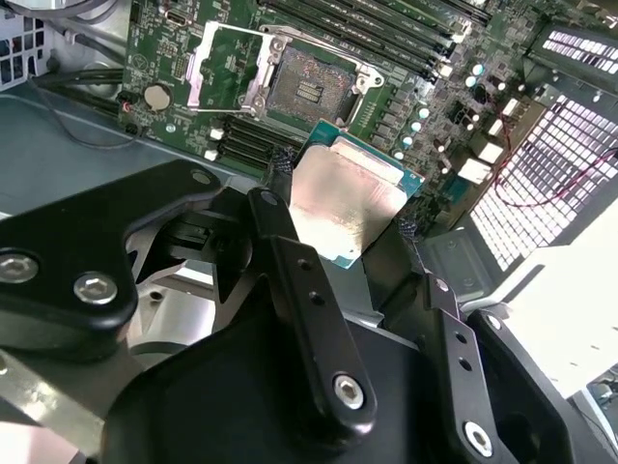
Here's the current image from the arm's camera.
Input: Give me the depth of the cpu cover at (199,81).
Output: 26.0 centimetres
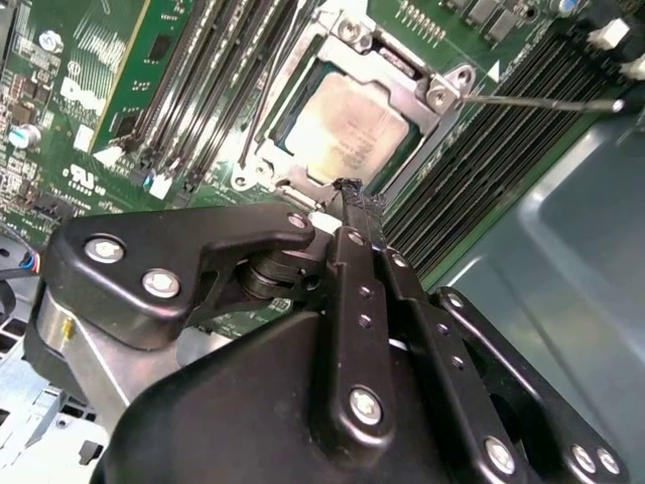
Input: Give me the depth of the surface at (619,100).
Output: 17.0 centimetres
